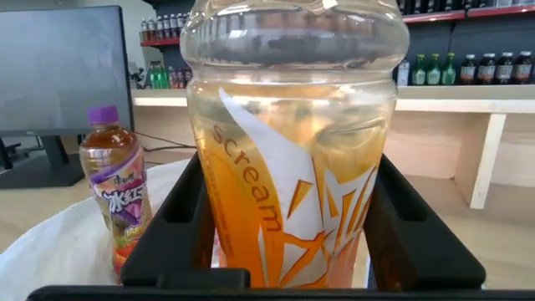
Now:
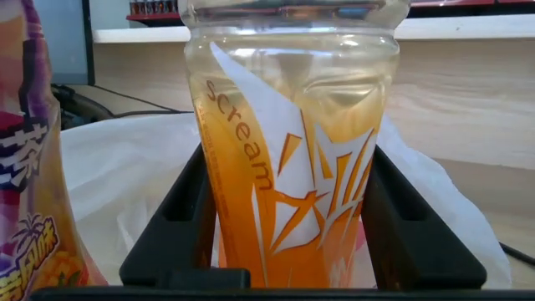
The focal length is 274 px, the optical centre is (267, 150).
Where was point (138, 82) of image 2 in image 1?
[160, 121]
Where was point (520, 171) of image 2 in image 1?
[406, 177]
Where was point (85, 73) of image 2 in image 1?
[128, 124]
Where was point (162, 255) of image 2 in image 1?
on the gripper
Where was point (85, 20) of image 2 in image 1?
[128, 91]
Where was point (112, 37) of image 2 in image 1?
[145, 101]
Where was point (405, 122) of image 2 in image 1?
hidden
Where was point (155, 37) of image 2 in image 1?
[172, 102]
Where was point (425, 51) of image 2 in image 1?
hidden
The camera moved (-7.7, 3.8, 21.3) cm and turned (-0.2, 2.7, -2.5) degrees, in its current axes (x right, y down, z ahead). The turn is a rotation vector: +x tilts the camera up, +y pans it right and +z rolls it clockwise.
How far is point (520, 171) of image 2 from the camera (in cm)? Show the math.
In image 1: (406, 177)
Lens distortion: small
Corrected for the turn = (406, 177) rotated by (0.2, -2.7, 2.5) degrees = (389, 181)
Shift in x = 389 - 520 = -131 px
Pixels from centre = 389 - 267 = 122 px
Depth = (focal length × move right - pixels from centre × move ahead) / shift = (274 × (-7.7) - 122 × 21.3) / (-131) = (-2109.8 - 2598.6) / (-131) = -4708.4 / (-131) = 35.9 cm
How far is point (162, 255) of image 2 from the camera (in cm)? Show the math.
In image 1: it moves with the camera, so can't triangulate
Depth by eye ≈ 6.9 cm
